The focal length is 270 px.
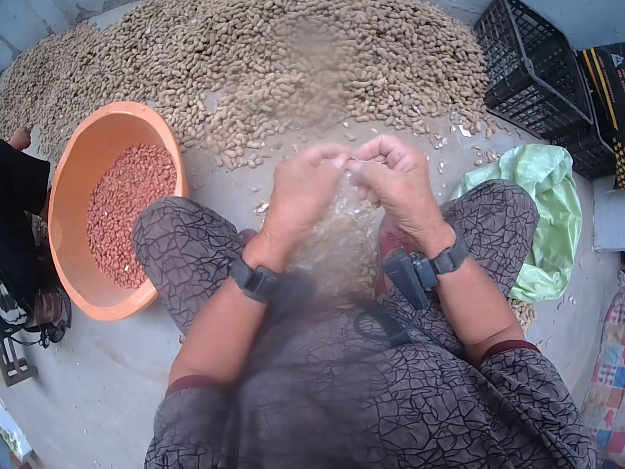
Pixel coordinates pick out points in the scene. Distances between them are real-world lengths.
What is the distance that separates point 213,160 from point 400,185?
22.07 inches

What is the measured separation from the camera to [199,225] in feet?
0.935

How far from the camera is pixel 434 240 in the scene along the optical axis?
25.4 centimetres

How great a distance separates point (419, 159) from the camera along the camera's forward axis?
24.7 centimetres

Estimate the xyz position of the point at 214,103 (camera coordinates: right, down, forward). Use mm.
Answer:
(-293, -378, 672)

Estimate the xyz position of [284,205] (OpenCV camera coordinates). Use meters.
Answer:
(-0.027, -0.028, 0.251)

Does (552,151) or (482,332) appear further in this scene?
(552,151)

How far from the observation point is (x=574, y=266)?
2.115ft

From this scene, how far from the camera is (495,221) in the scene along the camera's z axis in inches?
11.28

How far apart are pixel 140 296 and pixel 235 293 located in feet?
1.079

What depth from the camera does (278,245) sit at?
0.253 meters

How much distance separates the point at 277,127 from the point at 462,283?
577 millimetres

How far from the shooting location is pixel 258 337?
0.926 feet

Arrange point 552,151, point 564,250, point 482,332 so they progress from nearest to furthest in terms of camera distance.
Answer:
point 482,332
point 552,151
point 564,250

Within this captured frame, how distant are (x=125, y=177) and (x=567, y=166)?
116.6 cm

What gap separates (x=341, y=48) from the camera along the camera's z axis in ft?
1.863

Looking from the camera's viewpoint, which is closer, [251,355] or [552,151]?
[251,355]

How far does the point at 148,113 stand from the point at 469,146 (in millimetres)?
864

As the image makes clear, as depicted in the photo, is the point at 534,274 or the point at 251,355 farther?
the point at 534,274

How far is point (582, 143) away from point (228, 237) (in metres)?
1.076

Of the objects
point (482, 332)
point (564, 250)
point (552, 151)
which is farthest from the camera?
point (564, 250)

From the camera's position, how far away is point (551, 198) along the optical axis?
1.620ft

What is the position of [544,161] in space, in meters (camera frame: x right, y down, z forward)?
(0.535, -0.169, 0.426)
